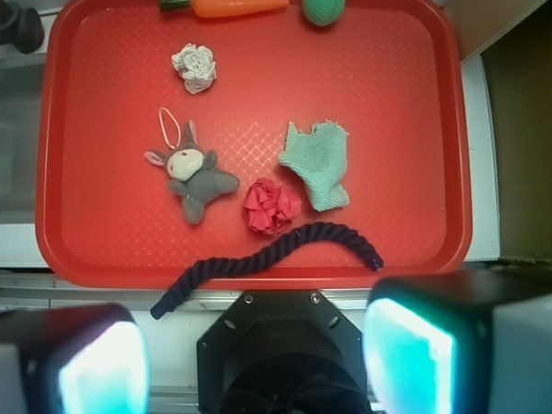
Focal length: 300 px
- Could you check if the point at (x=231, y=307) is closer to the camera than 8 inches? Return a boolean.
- false
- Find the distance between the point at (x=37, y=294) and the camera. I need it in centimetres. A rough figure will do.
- 26 centimetres
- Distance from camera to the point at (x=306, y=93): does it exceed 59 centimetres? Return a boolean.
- false
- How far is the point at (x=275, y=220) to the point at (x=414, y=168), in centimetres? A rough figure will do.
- 15 centimetres
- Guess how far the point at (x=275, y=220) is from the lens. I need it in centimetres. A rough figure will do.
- 25 centimetres
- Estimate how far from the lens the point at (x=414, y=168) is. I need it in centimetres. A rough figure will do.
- 30 centimetres
